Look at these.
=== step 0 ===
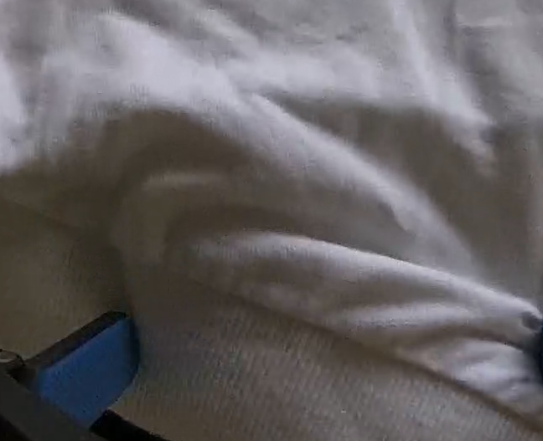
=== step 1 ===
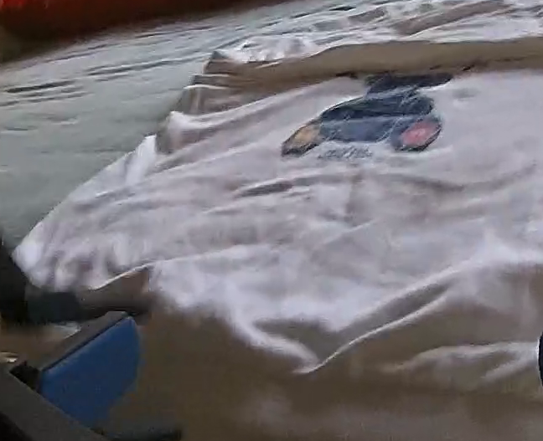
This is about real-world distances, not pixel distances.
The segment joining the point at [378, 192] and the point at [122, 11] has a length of 38.7 in.
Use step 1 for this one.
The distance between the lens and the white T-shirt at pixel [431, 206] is 11.6 in.
